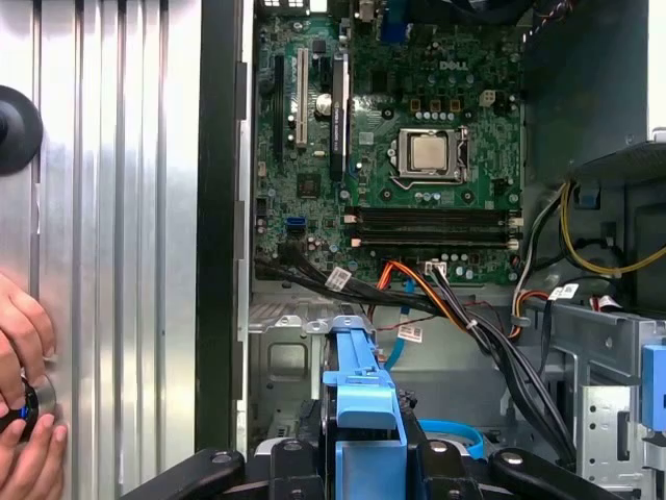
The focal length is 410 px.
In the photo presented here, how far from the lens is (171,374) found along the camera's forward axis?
390 mm

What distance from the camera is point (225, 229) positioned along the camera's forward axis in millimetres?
217

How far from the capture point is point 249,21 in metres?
0.23

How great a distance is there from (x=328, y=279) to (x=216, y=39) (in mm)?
171

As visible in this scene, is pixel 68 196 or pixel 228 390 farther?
pixel 68 196

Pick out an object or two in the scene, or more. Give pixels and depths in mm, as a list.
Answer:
- ribbed metal table (116, 208): 390 mm

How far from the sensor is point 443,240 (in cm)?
36.9

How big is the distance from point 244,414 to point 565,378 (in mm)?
310

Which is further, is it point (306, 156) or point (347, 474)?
point (306, 156)

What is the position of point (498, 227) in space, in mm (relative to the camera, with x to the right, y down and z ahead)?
(152, -26, 372)

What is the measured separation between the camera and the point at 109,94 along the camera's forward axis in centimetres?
39.0

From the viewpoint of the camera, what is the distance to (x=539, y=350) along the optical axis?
0.33 meters

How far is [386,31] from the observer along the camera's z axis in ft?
1.21

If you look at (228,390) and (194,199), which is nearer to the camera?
(228,390)

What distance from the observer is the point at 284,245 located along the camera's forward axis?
33.8 centimetres

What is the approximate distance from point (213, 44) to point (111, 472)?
0.39 metres

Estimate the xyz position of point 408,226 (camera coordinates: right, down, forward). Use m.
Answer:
(0.069, -0.026, 0.370)

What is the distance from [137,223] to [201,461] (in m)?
0.34
